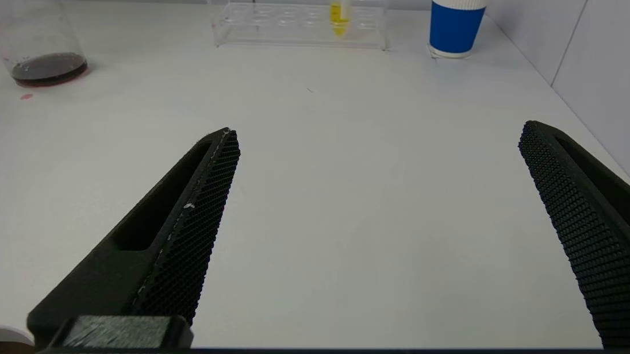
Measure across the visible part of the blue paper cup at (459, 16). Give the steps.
Actual size: about 6.3 cm
Opposite edges: (431, 14), (481, 18)
Apparent size = sqrt((481 - 431)^2 + (18 - 14)^2) = 50 px
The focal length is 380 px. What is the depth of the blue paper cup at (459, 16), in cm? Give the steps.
Distance from the camera = focal length * actual size / apparent size = 380 * 6.3 / 50 = 47.9 cm
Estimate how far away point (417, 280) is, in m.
0.241
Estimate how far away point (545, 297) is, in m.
0.234
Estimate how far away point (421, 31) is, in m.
0.581
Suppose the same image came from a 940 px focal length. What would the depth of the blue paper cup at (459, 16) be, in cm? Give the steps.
Distance from the camera = focal length * actual size / apparent size = 940 * 6.3 / 50 = 118.4 cm
